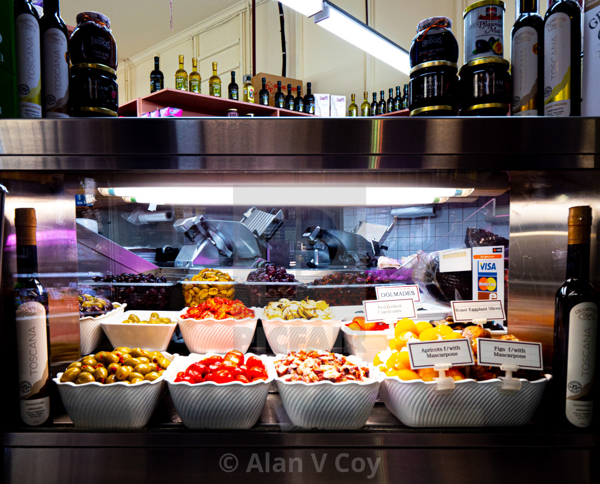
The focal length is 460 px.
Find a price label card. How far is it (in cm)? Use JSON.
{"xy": [440, 353], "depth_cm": 69.4}
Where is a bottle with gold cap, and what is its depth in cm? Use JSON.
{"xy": [30, 325], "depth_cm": 69.3}
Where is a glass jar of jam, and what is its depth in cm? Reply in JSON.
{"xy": [93, 41], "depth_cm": 68.1}
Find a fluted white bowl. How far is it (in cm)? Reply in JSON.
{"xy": [461, 402], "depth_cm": 68.9}
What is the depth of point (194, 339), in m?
0.880
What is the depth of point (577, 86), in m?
0.679
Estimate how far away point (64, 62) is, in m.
0.699
